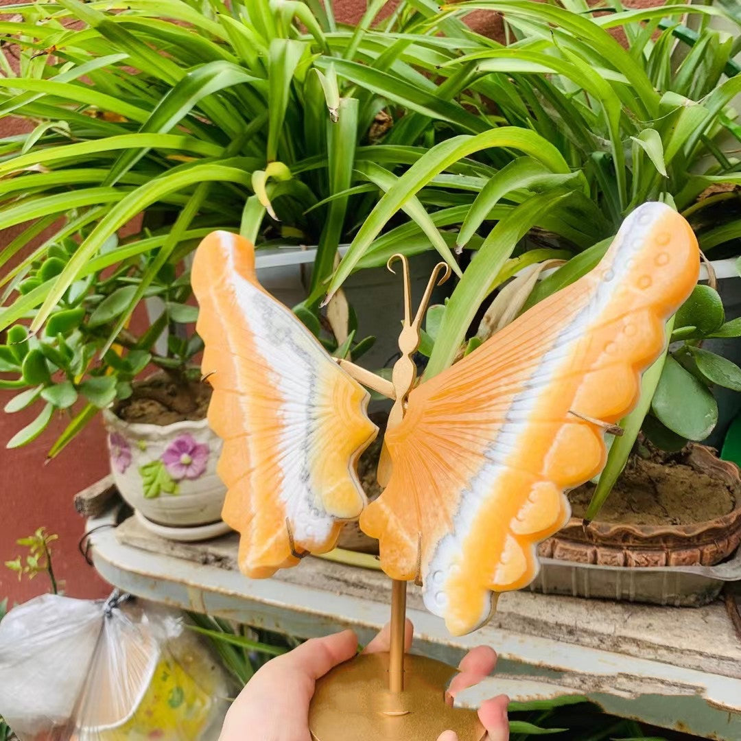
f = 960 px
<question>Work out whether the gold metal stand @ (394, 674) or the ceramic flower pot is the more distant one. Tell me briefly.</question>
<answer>The ceramic flower pot lies farther out.</answer>
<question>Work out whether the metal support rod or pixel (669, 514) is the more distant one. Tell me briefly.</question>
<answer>Pixel (669, 514) lies farther out.</answer>
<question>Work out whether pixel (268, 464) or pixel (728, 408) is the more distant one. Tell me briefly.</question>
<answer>Pixel (728, 408) lies farther out.</answer>
